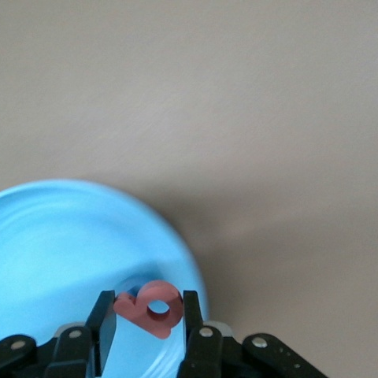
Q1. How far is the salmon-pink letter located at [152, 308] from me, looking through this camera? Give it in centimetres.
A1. 16.2 centimetres

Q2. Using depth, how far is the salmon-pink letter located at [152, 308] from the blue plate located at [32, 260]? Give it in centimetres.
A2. 11.1 centimetres

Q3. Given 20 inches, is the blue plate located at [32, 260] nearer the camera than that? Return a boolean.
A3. true

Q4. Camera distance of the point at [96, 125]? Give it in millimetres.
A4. 219 millimetres

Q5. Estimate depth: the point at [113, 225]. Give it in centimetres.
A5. 21.7 centimetres

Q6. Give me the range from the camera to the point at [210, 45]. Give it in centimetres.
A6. 22.3 centimetres

